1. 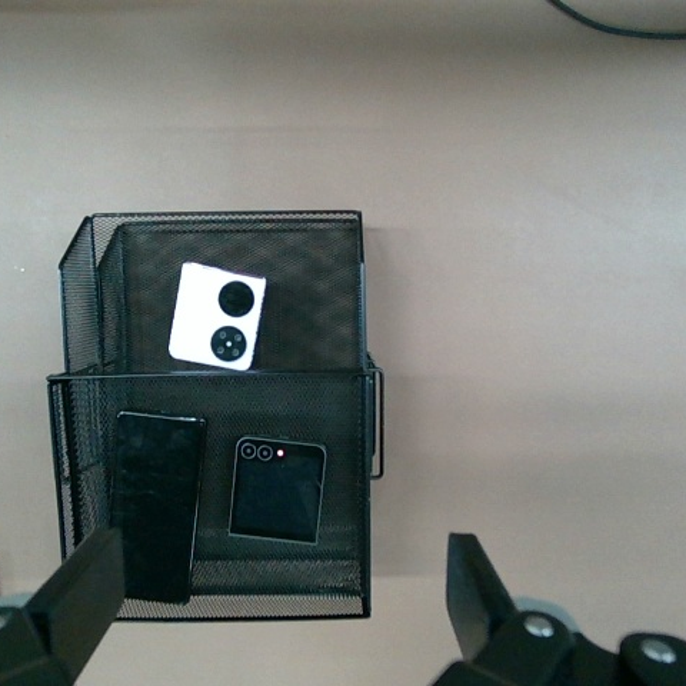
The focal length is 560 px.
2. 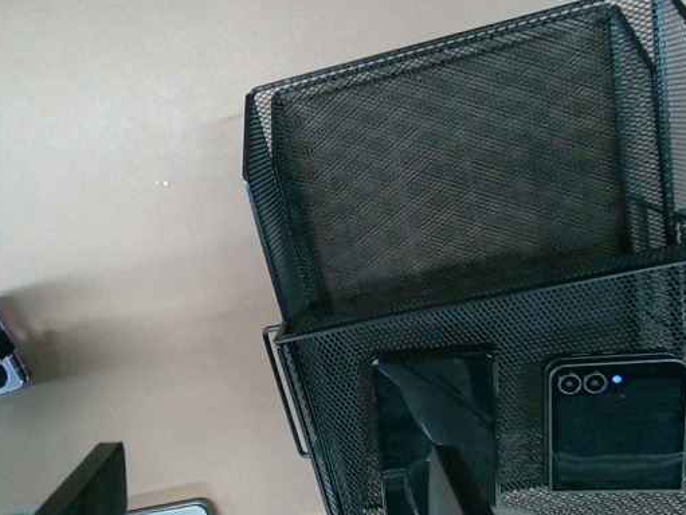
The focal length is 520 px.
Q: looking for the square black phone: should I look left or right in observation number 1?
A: Left
